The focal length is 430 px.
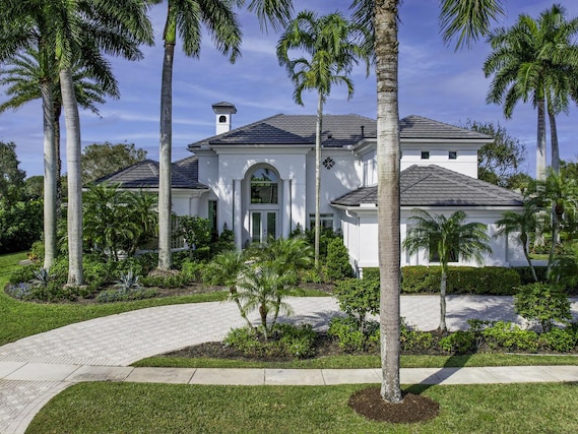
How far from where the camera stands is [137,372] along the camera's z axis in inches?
348

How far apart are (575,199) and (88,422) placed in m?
17.2

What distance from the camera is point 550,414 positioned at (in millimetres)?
6893

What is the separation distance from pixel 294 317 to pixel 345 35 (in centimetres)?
1213

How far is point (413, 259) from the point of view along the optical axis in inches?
706

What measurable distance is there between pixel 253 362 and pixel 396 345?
140 inches

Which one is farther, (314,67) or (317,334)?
(314,67)

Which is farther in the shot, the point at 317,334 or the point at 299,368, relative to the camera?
the point at 317,334

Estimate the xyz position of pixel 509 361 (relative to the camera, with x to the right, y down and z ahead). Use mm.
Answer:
(4722, 3089, 9285)

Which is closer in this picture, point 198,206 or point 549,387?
point 549,387

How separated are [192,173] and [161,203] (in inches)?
383

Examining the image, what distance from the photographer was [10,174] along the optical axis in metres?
47.0

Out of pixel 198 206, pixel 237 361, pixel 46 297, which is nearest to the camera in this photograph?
pixel 237 361

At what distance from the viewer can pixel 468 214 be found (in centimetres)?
1788

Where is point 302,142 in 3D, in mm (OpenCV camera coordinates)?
(762, -4264, 24996)

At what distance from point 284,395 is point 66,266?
1351 centimetres

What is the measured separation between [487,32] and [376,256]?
38.4 ft

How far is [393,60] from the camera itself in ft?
23.2

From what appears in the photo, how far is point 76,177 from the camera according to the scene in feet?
50.6

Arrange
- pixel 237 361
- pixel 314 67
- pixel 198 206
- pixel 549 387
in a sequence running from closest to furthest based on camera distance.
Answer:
pixel 549 387 < pixel 237 361 < pixel 314 67 < pixel 198 206

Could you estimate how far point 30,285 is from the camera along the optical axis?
53.0 feet

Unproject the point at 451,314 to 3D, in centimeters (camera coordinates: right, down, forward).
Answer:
(516, 309, 1377)

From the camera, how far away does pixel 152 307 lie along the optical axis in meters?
14.4
